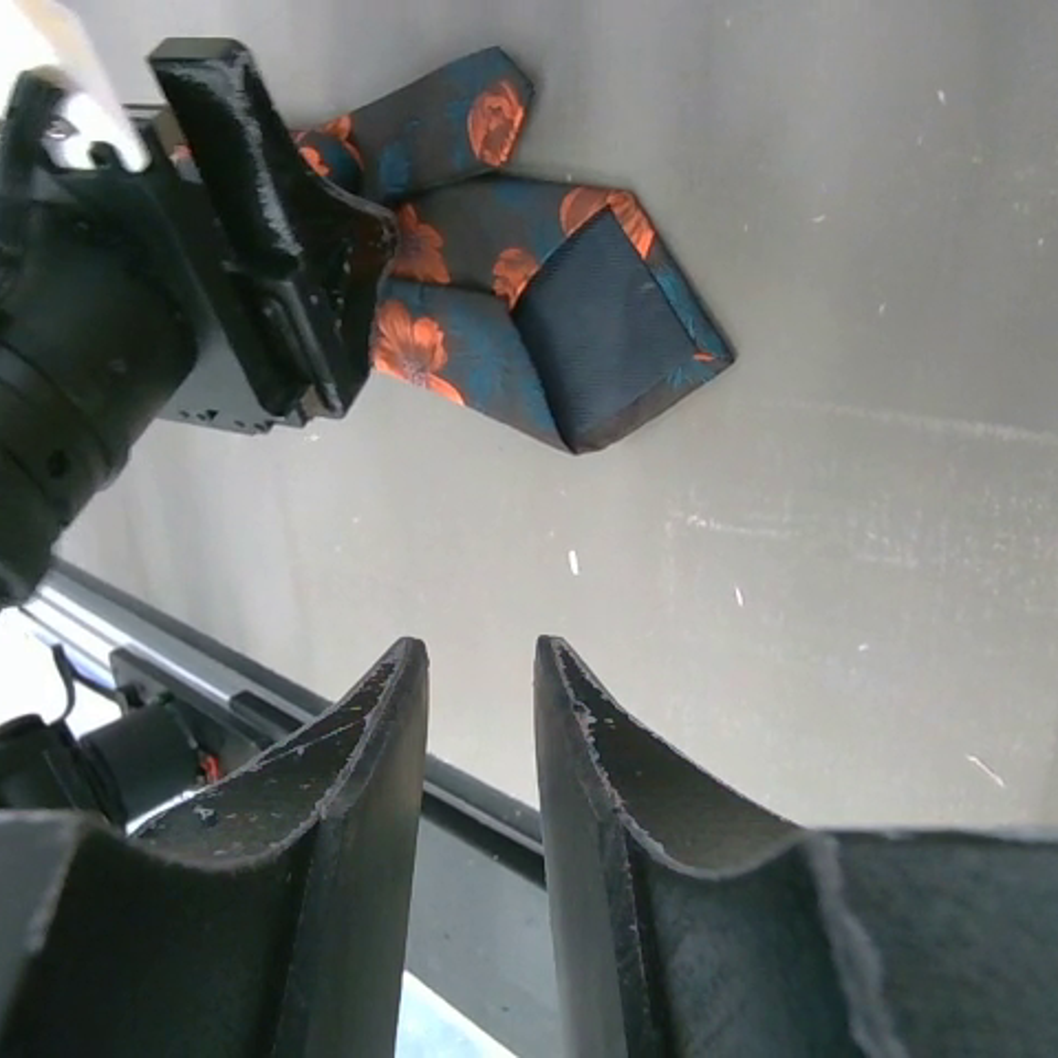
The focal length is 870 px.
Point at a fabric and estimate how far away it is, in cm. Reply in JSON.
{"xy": [541, 309], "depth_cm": 26.6}
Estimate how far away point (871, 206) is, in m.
0.198
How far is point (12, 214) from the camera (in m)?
0.186
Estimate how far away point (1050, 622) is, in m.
0.201
